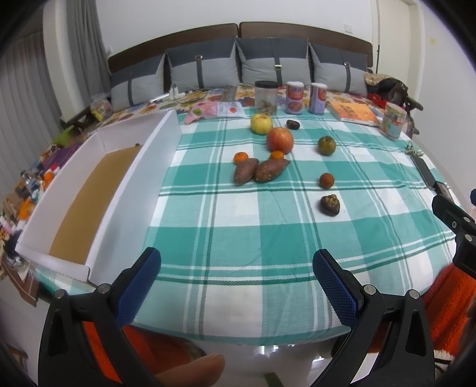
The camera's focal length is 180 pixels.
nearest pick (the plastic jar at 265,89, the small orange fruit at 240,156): small orange fruit
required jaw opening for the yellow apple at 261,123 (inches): 2.4
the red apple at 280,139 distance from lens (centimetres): 40.0
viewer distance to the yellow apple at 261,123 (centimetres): 47.8
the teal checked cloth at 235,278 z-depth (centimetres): 24.0
